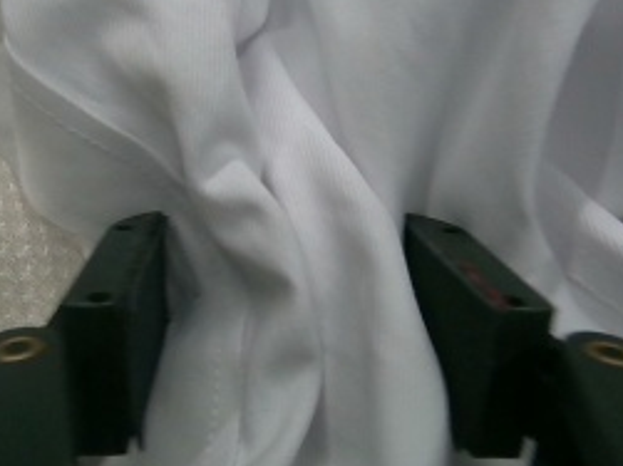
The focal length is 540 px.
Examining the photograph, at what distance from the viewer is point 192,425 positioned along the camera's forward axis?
0.274 ft

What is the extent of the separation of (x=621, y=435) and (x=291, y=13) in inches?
3.14

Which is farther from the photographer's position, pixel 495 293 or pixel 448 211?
pixel 448 211

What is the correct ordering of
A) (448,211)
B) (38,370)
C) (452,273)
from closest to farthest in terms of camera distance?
(38,370) < (452,273) < (448,211)

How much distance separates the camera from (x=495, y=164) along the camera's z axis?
98mm

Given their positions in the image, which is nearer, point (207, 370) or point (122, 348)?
point (122, 348)

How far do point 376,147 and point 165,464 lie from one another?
0.06 meters

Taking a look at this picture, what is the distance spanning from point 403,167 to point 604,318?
1.97 inches

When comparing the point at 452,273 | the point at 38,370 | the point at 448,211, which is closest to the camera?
the point at 38,370

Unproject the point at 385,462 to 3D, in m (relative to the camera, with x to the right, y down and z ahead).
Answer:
(0.011, 0.034, 0.081)

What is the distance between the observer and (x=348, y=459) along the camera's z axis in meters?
0.08

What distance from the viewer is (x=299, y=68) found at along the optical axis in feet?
0.33

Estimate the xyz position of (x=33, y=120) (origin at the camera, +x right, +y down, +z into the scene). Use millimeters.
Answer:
(-50, -20, 90)

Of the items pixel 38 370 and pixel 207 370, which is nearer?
pixel 38 370

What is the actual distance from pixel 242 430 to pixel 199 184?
3.9 cm

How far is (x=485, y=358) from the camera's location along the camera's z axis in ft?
0.24

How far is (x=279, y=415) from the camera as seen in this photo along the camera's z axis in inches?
3.29

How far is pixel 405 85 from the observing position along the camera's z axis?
97 mm

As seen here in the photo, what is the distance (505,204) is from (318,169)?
0.111 ft

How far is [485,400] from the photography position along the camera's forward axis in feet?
0.24

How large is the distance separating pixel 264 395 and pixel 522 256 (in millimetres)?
54

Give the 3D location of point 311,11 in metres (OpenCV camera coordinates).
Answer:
(0.000, -0.040, 0.097)

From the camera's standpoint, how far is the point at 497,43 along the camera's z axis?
0.09 metres
